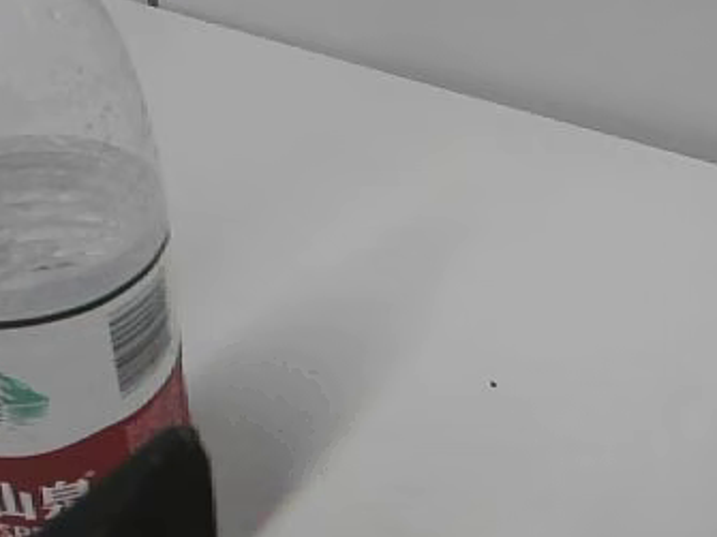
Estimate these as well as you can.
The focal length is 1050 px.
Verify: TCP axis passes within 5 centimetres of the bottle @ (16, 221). Nope
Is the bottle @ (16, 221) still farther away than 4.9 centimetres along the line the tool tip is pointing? Yep
